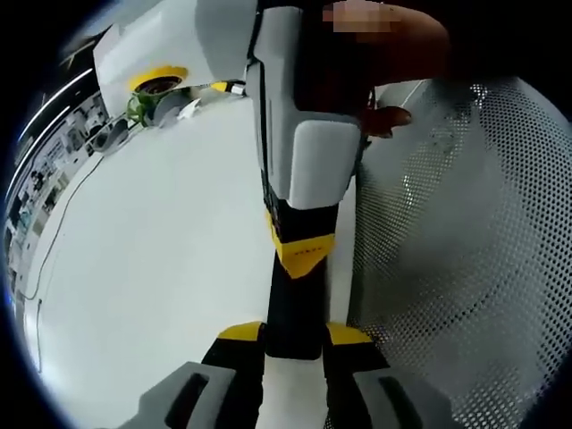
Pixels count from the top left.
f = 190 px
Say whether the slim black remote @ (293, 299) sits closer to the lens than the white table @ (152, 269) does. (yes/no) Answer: Yes.
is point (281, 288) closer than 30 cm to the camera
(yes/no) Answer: Yes.
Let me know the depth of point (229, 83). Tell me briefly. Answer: About 39.0 cm.
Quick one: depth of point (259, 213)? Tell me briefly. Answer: Maybe 18.4 cm.
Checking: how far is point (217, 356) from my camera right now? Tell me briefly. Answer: 6.4 cm.
